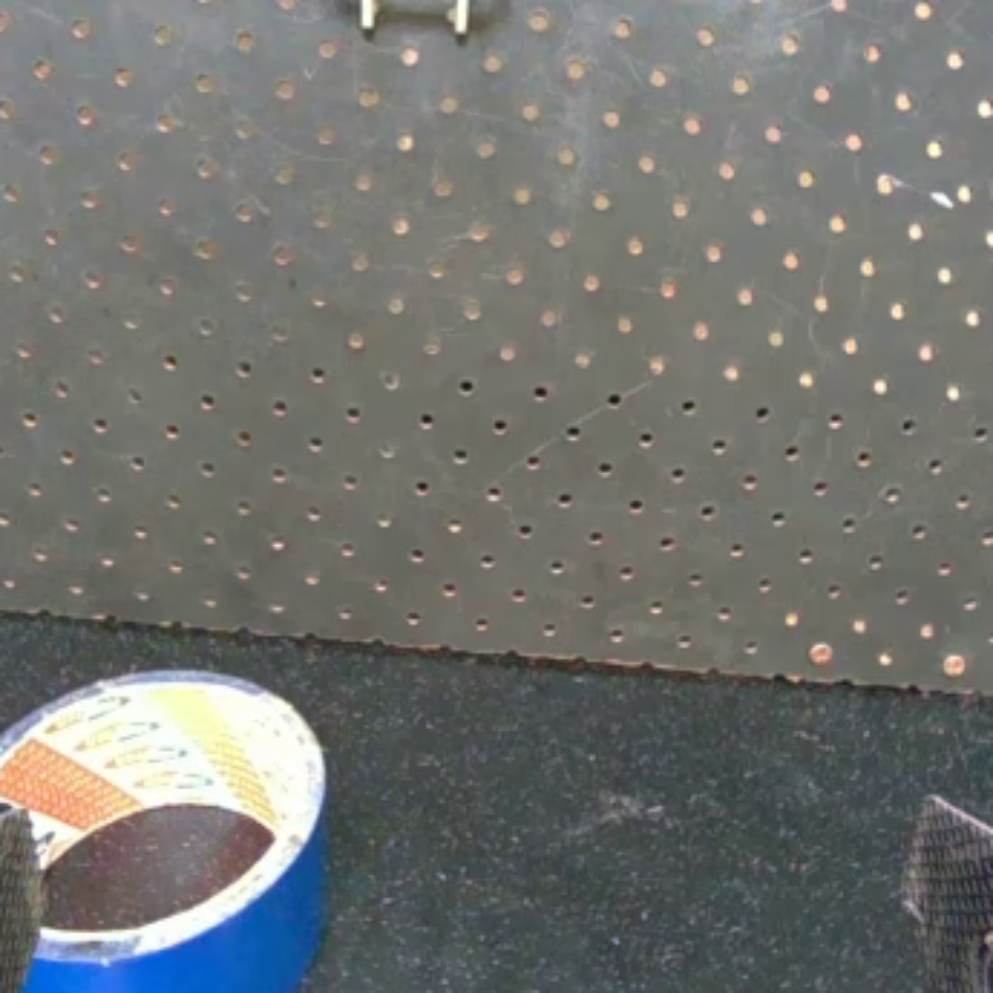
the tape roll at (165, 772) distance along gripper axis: 13.7cm
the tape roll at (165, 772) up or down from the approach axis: down
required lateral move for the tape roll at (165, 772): left
